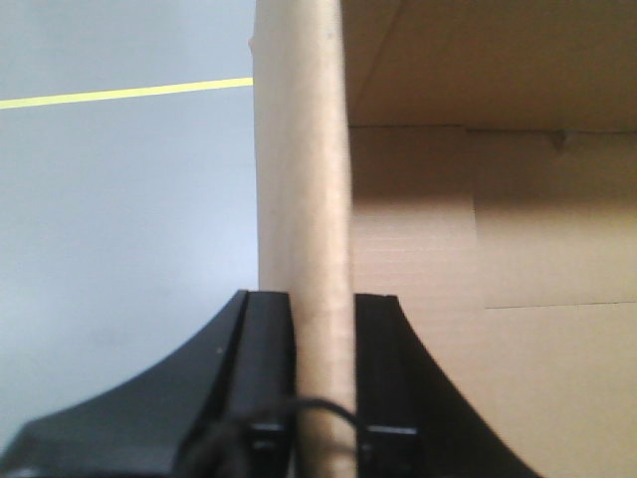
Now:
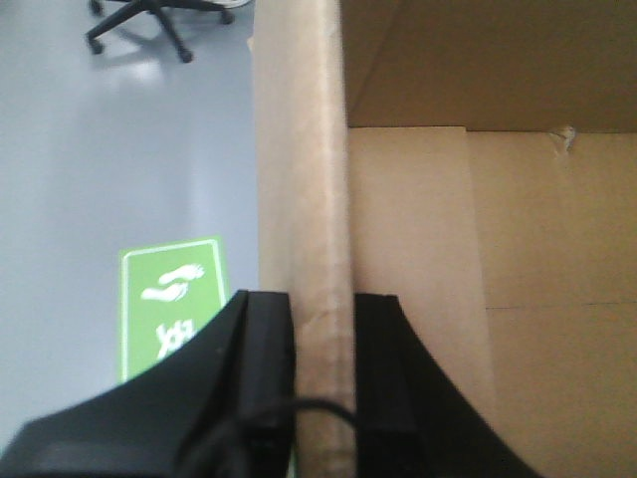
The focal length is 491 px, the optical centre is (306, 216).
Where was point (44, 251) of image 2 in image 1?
[44, 250]
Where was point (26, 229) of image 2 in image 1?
[26, 228]
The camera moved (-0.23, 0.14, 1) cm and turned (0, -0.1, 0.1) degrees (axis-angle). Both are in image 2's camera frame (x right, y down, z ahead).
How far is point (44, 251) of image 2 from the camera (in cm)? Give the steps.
Match in image 1: (44, 250)
Lens distortion: small
With the camera's turn undone = (44, 250) rotated by (0, 0.1, -0.1) degrees = (45, 250)
Shift in x = 45 - 44 = 1 px, too small to triangulate
Depth by eye: about 133.1 cm
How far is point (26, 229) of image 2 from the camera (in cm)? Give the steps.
Match in image 1: (26, 228)
Lens distortion: small
With the camera's turn undone = (26, 228) rotated by (0, 0.1, -0.1) degrees = (27, 228)
Shift in x = 27 - 26 = 1 px, too small to triangulate
Depth by eye: about 141.5 cm
